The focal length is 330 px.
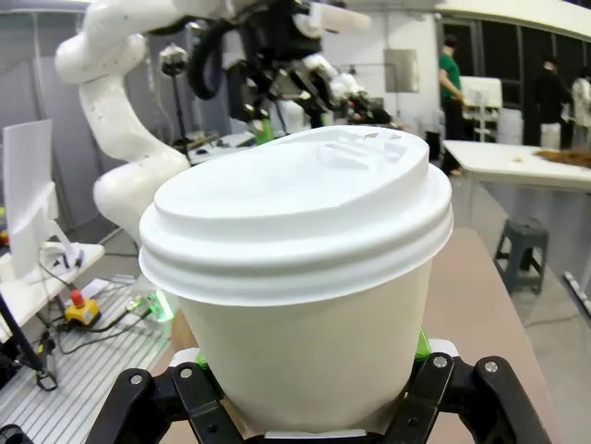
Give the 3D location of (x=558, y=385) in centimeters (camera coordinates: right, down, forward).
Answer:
(125.6, 74.3, 112.0)

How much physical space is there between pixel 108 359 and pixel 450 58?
4276 millimetres

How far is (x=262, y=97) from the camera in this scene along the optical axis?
0.34 m

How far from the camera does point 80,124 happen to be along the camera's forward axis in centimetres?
291.7

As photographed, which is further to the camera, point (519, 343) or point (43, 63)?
point (43, 63)

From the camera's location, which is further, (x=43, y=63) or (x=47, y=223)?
(x=43, y=63)

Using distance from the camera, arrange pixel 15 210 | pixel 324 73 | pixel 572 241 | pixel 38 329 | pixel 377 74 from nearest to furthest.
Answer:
pixel 324 73, pixel 15 210, pixel 38 329, pixel 572 241, pixel 377 74

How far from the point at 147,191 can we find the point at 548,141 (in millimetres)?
4255

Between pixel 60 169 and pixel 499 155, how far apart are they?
11.860 feet

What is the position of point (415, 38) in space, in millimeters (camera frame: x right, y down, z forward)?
(2172, -3461, 5158)

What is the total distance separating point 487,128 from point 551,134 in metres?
1.25

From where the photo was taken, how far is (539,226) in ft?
5.50

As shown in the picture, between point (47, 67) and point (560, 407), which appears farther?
point (47, 67)

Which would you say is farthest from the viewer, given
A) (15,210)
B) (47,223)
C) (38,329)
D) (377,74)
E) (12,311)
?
(377,74)

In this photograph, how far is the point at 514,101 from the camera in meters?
4.98

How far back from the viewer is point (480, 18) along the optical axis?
14.901ft

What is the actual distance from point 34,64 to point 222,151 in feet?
6.98

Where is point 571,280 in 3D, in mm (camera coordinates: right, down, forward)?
(1896, 352, 1733)

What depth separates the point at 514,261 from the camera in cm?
171.4

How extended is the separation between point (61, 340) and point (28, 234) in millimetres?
305

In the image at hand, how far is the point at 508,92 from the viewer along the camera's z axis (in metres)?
4.96

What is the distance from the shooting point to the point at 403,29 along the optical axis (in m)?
5.13

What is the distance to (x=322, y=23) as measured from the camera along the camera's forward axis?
10.83 inches
